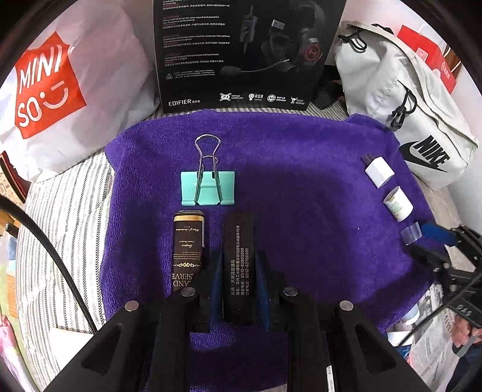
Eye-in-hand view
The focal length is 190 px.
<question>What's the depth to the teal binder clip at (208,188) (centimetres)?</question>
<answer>13.9 cm</answer>
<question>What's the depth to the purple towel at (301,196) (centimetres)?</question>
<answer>16.1 cm</answer>
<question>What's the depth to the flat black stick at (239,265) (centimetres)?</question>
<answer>11.5 cm</answer>
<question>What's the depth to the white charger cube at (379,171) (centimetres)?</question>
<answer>16.9 cm</answer>
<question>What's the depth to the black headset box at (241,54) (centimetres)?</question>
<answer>15.2 cm</answer>
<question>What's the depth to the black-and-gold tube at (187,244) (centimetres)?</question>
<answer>12.0 cm</answer>
